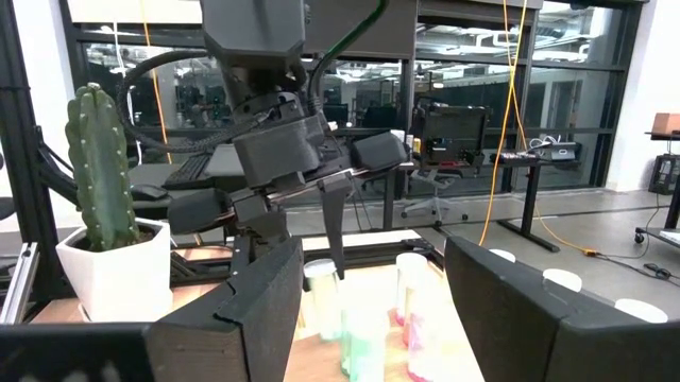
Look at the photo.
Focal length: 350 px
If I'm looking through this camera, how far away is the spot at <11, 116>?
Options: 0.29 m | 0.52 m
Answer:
0.52 m
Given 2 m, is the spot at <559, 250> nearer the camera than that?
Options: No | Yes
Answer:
No
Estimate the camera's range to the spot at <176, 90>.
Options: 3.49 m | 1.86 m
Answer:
3.49 m
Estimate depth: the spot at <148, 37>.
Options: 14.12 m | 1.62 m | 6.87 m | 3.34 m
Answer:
3.34 m
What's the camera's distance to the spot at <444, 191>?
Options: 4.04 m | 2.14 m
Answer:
4.04 m
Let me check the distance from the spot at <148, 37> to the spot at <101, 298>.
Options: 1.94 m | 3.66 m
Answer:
3.66 m
